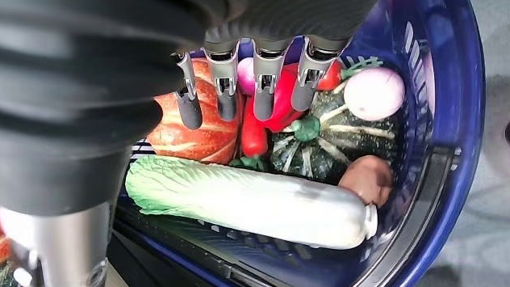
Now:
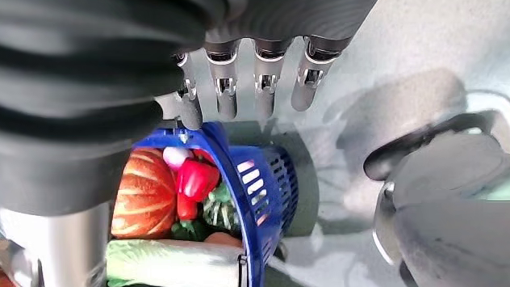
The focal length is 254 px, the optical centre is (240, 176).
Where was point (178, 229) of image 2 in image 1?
[243, 160]
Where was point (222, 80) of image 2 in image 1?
on the gripper
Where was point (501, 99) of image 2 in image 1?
out of view
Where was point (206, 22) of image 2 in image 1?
on the gripper
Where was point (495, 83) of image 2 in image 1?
out of view
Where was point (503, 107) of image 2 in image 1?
out of view
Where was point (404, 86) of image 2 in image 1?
out of view
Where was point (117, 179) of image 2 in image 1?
on the gripper
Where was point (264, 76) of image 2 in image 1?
on the gripper
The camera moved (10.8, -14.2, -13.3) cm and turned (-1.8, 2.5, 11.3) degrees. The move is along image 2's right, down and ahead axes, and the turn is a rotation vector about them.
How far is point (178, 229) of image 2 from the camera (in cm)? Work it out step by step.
Match in image 1: (243, 160)
Lens distortion: small
With the camera's turn undone = (243, 160) rotated by (1.8, -2.5, -11.3) degrees = (228, 153)
Shift in y = 153 − 229 = -76 px
Pixels from centre = 153 − 176 = -23 px
Depth = (focal length × move down − pixels from centre × move ahead) ÷ shift = (254 × (-14.2) − (-23) × (-13.3)) ÷ (-76) = (-3606.8 − 305.9) ÷ (-76) = -3912.7 ÷ (-76) = 51.5 cm
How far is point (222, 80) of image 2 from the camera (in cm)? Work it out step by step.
Match in image 1: it moves with the camera, so can't triangulate
Estimated depth ≈ 14.9 cm
